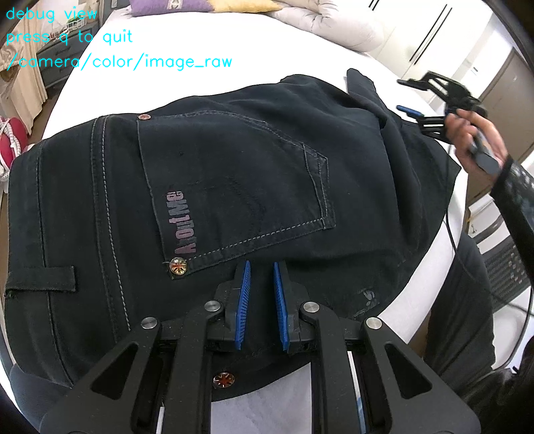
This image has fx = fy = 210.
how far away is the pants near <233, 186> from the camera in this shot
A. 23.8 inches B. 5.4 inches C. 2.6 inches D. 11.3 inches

B

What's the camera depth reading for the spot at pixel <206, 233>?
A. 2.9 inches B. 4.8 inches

B

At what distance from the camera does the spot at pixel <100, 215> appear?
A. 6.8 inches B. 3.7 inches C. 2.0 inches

B

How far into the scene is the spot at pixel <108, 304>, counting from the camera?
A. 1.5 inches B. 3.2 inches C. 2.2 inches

B

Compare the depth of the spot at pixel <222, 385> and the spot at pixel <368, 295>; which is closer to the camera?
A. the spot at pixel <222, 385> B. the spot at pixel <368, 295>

A

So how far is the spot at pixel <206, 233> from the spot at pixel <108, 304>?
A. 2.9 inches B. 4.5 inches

A

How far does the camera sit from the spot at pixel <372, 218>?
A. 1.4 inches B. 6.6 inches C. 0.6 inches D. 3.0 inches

B

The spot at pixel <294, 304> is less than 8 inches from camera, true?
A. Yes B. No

A

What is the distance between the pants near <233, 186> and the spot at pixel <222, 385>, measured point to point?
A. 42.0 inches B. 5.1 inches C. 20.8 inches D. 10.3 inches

B

